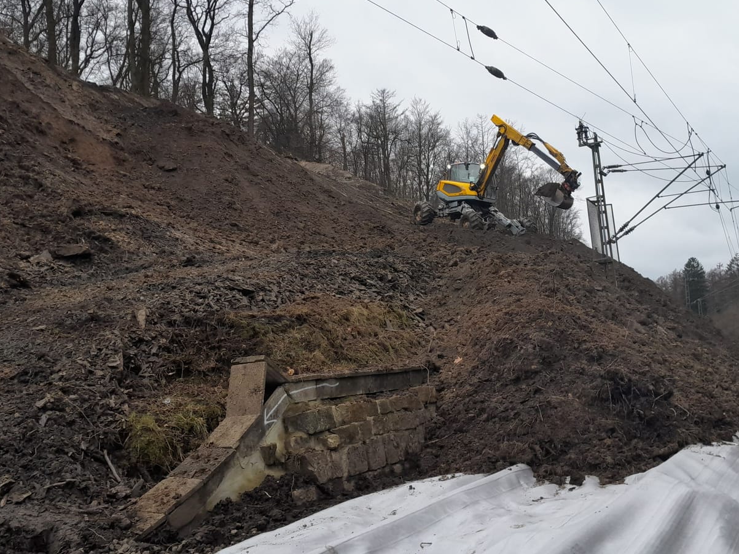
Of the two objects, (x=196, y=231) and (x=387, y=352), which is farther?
(x=196, y=231)

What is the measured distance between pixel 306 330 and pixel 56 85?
14.5 m

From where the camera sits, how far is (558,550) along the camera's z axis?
203 inches

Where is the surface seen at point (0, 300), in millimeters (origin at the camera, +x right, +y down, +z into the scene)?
(-4985, 295, 10752)

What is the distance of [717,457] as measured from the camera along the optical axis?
7886 mm

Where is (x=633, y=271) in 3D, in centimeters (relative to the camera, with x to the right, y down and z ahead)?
(1003, -19, 2744)

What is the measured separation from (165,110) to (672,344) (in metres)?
16.0

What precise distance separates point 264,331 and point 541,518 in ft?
14.1

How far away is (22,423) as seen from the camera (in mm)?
6717

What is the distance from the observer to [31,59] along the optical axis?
67.5 feet

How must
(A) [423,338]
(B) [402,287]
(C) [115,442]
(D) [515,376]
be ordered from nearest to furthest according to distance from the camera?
(C) [115,442] → (D) [515,376] → (A) [423,338] → (B) [402,287]

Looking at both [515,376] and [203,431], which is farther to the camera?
[515,376]

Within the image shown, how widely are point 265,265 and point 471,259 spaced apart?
19.5ft

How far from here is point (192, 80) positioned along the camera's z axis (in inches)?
1611

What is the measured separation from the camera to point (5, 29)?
33.0 metres

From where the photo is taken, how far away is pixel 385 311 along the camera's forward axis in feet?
40.9

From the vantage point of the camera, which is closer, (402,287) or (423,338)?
(423,338)

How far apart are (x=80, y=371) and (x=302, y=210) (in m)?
14.1

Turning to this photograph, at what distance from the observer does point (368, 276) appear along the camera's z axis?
47.7 ft

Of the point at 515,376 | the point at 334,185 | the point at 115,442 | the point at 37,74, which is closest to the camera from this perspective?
the point at 115,442

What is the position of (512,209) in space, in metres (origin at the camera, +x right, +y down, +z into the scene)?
(10.44, -4.95, 53.33)

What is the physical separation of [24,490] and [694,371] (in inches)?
430

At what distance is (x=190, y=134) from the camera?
2219 centimetres
